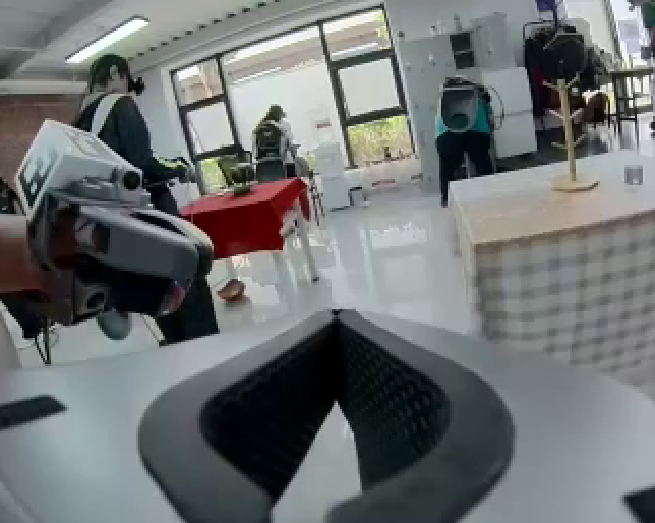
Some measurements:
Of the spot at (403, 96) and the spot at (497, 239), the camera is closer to the spot at (497, 239).
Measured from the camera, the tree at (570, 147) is 0.75 m away.
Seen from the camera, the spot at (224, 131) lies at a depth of 4.44 m.
